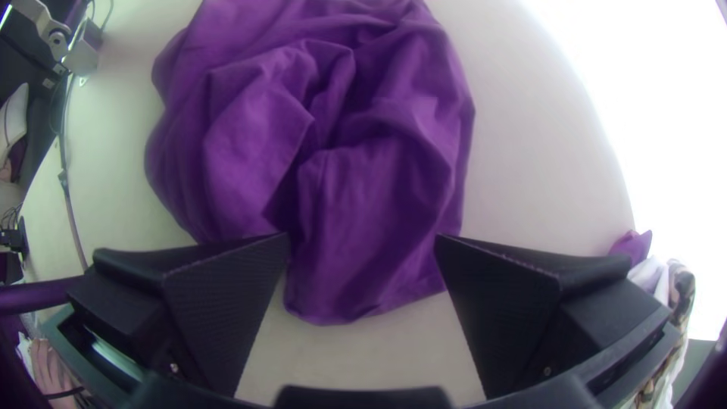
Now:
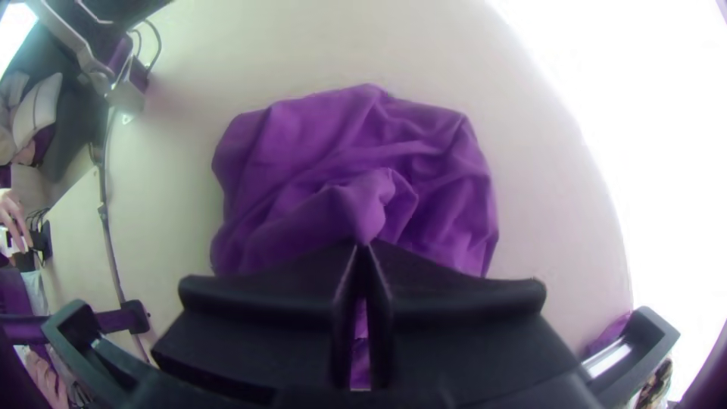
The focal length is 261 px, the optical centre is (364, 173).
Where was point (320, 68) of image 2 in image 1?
out of view
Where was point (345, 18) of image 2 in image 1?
out of view
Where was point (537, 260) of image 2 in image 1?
[526, 158]
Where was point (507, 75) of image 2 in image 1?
out of view
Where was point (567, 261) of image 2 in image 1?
[559, 163]
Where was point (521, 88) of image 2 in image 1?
out of view
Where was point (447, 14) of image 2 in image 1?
out of view
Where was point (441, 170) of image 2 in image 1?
[391, 30]
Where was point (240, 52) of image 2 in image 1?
out of view
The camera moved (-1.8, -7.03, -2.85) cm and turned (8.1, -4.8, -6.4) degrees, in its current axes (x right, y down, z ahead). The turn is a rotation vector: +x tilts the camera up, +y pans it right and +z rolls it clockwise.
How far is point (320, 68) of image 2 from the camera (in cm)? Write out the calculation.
In image 1: out of view, so can't triangulate
Depth by eye ~ 31.8 cm
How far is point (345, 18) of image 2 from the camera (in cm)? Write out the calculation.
In image 1: out of view, so can't triangulate
Depth by eye ~ 35.0 cm
